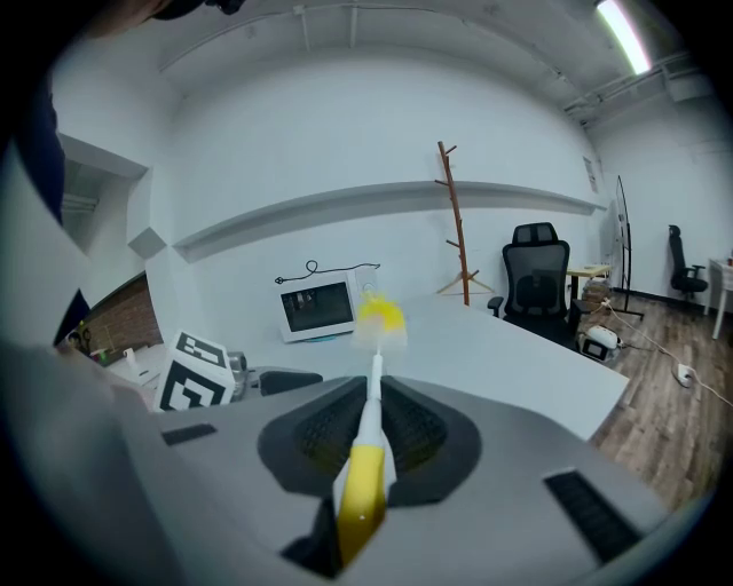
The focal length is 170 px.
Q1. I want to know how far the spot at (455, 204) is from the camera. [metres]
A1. 0.91 m from the camera.

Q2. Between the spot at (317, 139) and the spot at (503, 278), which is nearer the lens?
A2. The spot at (317, 139).

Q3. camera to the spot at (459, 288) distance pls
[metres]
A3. Maybe 1.11 m.

